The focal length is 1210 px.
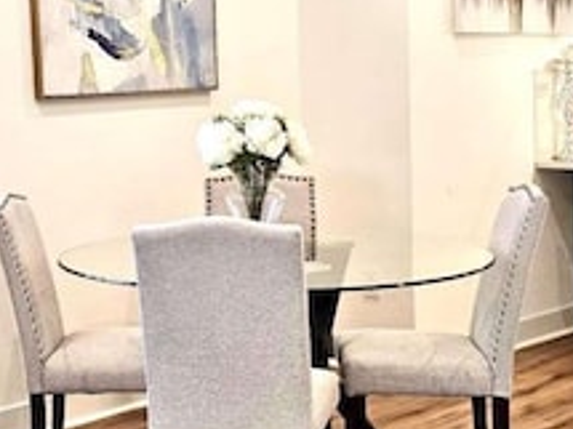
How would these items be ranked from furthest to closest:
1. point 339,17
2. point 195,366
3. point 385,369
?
1. point 339,17
2. point 385,369
3. point 195,366

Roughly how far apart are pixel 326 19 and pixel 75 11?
4.38 ft

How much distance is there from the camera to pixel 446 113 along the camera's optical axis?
17.5ft

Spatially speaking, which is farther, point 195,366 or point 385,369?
point 385,369

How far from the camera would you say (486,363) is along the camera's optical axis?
11.7 feet

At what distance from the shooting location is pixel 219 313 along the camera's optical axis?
2.95 m

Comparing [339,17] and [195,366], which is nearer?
[195,366]

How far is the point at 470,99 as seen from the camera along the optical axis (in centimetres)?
549

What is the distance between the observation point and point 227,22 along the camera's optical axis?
509cm

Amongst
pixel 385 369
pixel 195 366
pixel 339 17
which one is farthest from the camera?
pixel 339 17

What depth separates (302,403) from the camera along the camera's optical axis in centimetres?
299

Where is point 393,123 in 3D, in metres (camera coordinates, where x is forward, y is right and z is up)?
(5.18, 0.44, 0.38)

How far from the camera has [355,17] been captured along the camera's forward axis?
206 inches

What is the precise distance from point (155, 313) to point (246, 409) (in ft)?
1.06

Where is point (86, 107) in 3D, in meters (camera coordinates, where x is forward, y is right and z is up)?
(4.51, -0.75, 0.40)

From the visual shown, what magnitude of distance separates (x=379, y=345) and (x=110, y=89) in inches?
61.0

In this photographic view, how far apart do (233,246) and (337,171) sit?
99.8 inches

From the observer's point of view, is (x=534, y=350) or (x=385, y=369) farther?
(x=534, y=350)

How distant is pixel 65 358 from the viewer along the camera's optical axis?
3671 mm

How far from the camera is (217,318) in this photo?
2.95 m

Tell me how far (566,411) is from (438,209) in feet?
3.45

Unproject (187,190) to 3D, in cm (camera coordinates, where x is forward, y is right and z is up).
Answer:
(496, -41, 10)

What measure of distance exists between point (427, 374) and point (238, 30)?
2.11 meters
